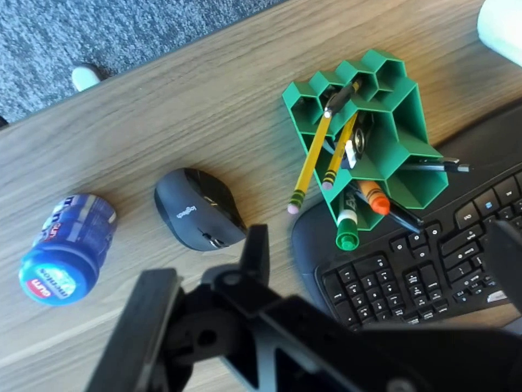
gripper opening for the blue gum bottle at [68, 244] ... 5.6 centimeters
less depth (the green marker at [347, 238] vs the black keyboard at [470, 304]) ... the green marker
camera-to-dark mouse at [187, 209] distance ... 37.5 centimeters
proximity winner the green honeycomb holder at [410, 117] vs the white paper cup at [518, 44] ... the white paper cup
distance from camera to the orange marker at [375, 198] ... 31.1 centimeters
